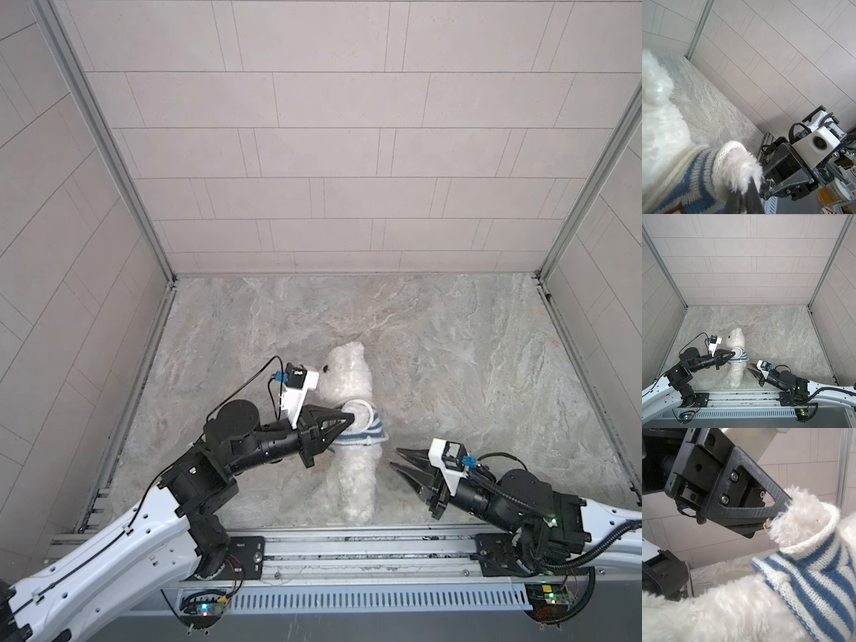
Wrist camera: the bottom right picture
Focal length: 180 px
distance from camera to the blue-and-white striped shirt at (x=819, y=594):
111 millimeters.
the spot at pixel (x=812, y=543) observed depth:
117 millimeters.
viewer distance to the spot at pixel (x=842, y=485):
829 millimeters.
camera depth of the spot at pixel (x=643, y=440):
243 millimeters.
the spot at pixel (x=746, y=484) z-depth:
179 millimeters.
the spot at pixel (x=795, y=518) camera range:
124 millimeters.
